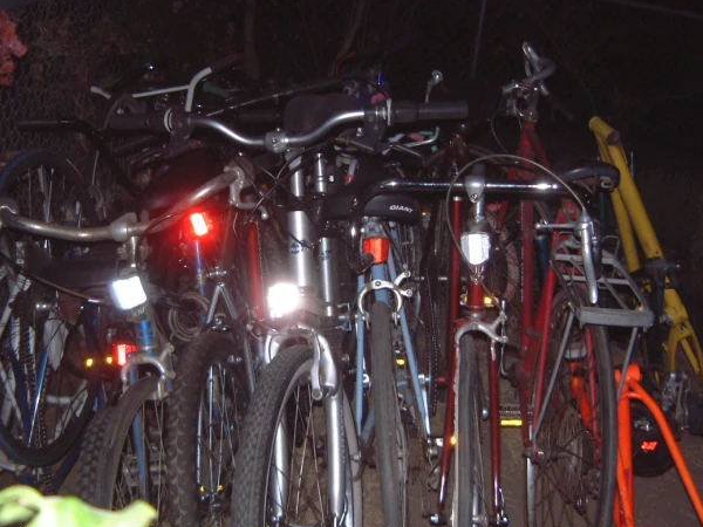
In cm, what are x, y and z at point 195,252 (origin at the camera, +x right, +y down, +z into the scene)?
(-60, -4, 273)

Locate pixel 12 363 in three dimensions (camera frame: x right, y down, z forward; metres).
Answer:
(-1.20, 0.35, 2.53)

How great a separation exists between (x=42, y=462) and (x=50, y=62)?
1.66 meters

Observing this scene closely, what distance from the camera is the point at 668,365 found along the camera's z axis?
334 cm

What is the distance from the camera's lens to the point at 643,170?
5.80m

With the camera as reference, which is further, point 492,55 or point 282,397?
point 492,55

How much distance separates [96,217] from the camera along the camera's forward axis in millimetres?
2849

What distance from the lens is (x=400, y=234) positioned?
299 centimetres

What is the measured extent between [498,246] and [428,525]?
3.96 feet

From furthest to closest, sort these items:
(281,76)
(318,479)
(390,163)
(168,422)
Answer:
(281,76)
(390,163)
(318,479)
(168,422)

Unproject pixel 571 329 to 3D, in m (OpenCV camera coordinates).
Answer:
(0.74, 0.22, 2.39)

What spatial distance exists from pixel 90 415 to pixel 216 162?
1155 millimetres

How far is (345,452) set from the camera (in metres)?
2.22

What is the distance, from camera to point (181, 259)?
292 centimetres

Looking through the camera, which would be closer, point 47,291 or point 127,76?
point 47,291

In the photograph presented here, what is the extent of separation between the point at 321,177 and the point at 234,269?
0.61m

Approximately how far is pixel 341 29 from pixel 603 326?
13.2ft

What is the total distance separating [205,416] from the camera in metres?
2.27

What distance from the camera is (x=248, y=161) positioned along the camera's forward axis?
2160mm

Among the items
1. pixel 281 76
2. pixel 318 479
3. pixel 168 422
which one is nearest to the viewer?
pixel 168 422

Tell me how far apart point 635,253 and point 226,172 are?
2474 mm

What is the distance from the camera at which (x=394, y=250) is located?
2701 mm
